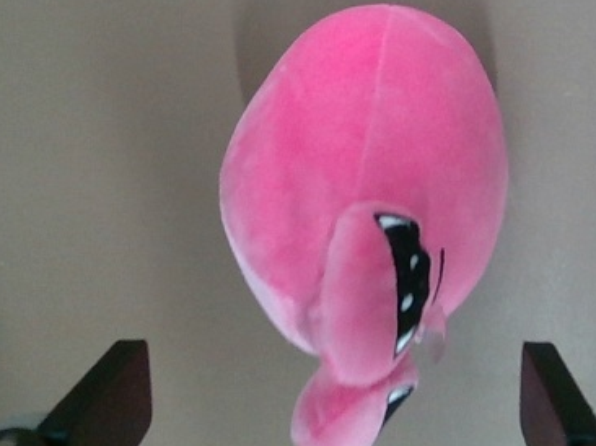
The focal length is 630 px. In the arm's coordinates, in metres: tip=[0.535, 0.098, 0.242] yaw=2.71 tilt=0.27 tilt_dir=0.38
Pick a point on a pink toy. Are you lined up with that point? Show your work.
Pink toy: pixel (363, 218)
Where the gripper would land: (373, 285)
Error right in the image: about -0.005 m
Error up in the image: about 0.019 m
Image right, in the arm's axes = (cos(yaw), sin(yaw)) = (cos(2.71), sin(2.71)) = (-0.908, 0.418)
Image up, in the arm's axes = (-sin(yaw), cos(yaw)) = (-0.418, -0.908)
Move = error right * image right + error up * image up = -0.005 * (-0.908, 0.418) + 0.019 * (-0.418, -0.908) = (-0.003, -0.019) m
New position = tip + move = (0.535, 0.098) + (-0.003, -0.019) = (0.532, 0.079) m
Length of the move = sqrt((-0.003)^2 + (-0.019)^2) = 0.019 m
Lined up (within 0.02 m)? 0.019 < 0.02, so yes
